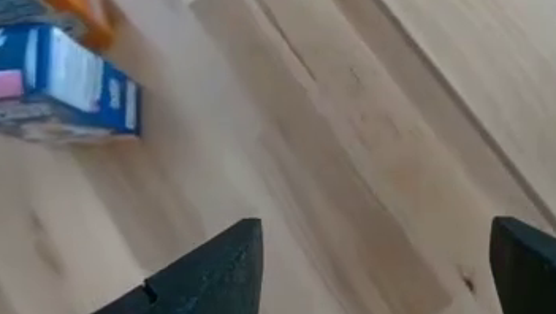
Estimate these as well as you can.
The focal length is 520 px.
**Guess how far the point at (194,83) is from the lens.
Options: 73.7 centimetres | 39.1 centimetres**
39.1 centimetres

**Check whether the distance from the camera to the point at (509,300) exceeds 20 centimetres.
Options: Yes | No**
No

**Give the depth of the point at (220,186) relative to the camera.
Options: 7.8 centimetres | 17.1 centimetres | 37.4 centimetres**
37.4 centimetres

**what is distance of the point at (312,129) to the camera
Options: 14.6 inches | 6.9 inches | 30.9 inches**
14.6 inches

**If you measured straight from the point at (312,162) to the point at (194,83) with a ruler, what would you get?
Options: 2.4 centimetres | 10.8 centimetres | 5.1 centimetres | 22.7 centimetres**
10.8 centimetres

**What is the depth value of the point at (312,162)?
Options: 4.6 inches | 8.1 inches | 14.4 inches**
14.4 inches

